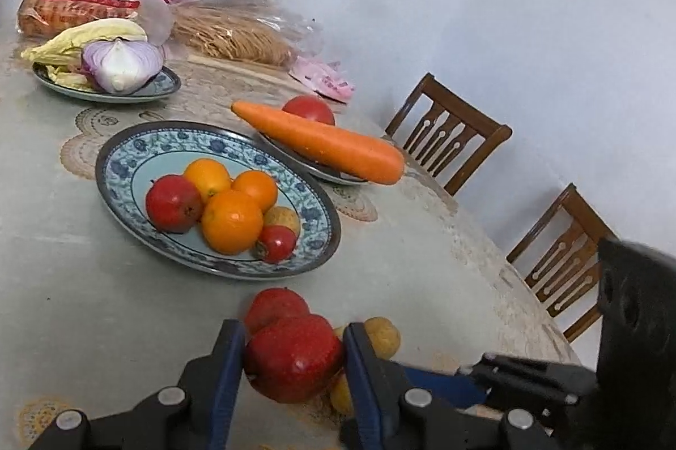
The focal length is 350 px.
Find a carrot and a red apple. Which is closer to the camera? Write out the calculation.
Carrot: at (322, 144), depth ≈ 32.3 cm
Red apple: at (294, 365), depth ≈ 10.2 cm
Depths: 10.2 < 32.3
Closer to the camera: red apple
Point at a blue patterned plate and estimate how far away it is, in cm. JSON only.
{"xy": [124, 161], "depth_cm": 21.6}
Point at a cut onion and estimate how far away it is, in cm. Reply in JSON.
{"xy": [121, 62], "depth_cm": 27.0}
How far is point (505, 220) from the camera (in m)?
1.092
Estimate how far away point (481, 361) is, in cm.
16.2
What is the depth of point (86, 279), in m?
0.149
